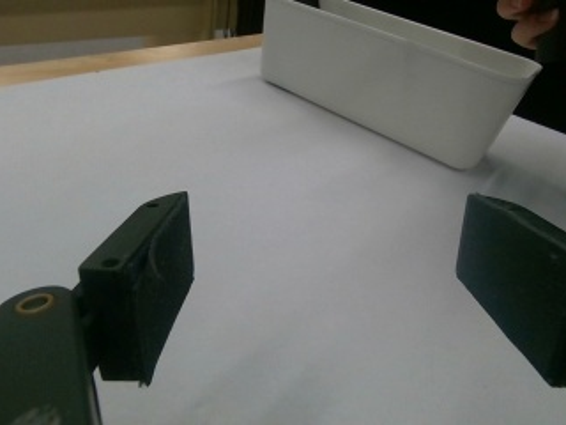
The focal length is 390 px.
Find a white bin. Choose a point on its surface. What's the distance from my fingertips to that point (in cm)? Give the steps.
Where the fingertips would meet: pixel (320, 219), depth ≈ 11.2 cm
White bin: pixel (390, 80), depth ≈ 35.8 cm
Forward = object depth − fingertip depth = 35.8 − 11.2 = 24.6 cm
Right of the fingertips ≈ 8.7 cm
Down from the fingertips ≈ -12.5 cm
Straight-line distance = √(forward² + right² + down²) = √(24.6² + 8.7² + (-12.5)²) = 28.9 cm
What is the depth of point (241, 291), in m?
0.210
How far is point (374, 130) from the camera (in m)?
0.392
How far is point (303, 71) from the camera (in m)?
0.411
